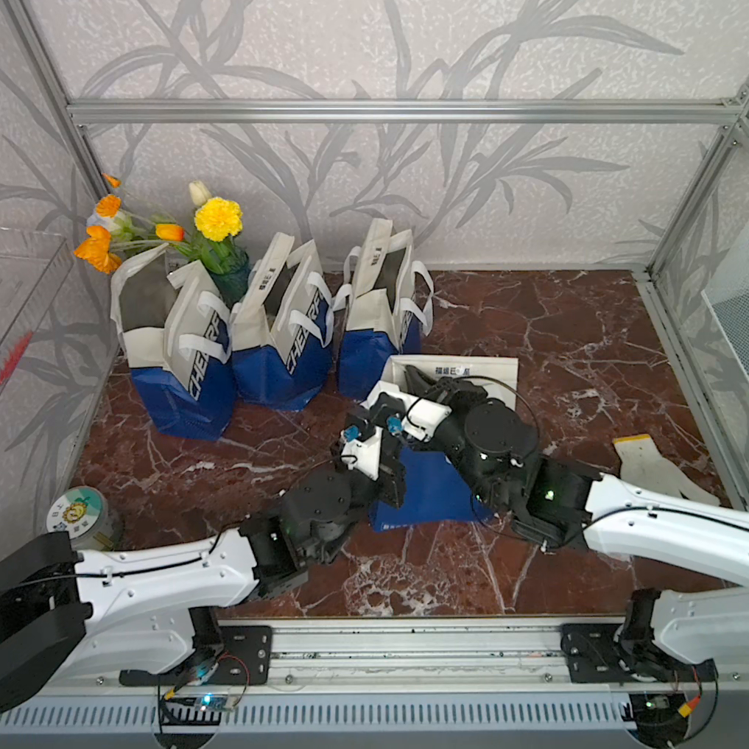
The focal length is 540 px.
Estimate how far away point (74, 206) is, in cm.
102.7
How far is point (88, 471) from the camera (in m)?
0.930
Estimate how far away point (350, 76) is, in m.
0.936
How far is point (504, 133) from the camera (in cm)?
102.8
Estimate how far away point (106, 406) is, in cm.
101.3
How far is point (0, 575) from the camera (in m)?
0.455
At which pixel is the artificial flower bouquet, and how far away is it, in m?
(113, 234), 0.928 m
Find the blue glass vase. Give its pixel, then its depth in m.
(230, 265), 0.996 m
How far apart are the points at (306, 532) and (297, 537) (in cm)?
1.4
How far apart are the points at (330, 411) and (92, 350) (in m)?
0.505
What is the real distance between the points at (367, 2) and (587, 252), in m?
0.734
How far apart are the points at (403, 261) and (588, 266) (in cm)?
58.9
